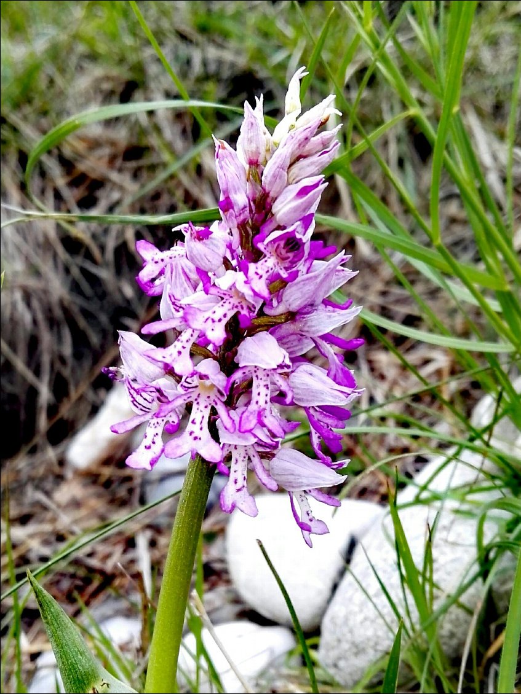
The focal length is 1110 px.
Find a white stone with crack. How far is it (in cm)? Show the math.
Location: (293, 555)
Endpoints: (236, 587), (381, 506)
Apparent size = √((381 - 236)² + (587 - 506)²) = 166 px
Real size ≈ 4.6 cm
Depth = focal length × real size / apparent size = 1110 × 4.6 / 166 = 30.8 cm
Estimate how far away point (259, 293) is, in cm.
17.9
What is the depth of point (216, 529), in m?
0.36
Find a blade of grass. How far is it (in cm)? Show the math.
Location: (111, 113)
Endpoints: (29, 153), (242, 110)
Apparent size = √((242 - 29)² + (153 - 110)²) = 217 px
Real size ≈ 4.8 cm
Depth = focal length × real size / apparent size = 1110 × 4.8 / 217 = 24.6 cm
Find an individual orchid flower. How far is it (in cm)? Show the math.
Location: (144, 400)
Endpoints: (133, 333), (153, 466)
Apparent size = √((153 - 133)² + (466 - 333)²) = 134 px
Real size ≈ 2.3 cm
Depth = focal length × real size / apparent size = 1110 × 2.3 / 134 = 19.1 cm
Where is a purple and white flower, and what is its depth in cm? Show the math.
Location: (250, 324)
Endpoints: (229, 511), (302, 67)
Apparent size = √((302 - 229)² + (511 - 67)²) = 450 px
Real size ≈ 7.6 cm
Depth = focal length × real size / apparent size = 1110 × 7.6 / 450 = 18.7 cm
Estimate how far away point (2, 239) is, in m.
0.41
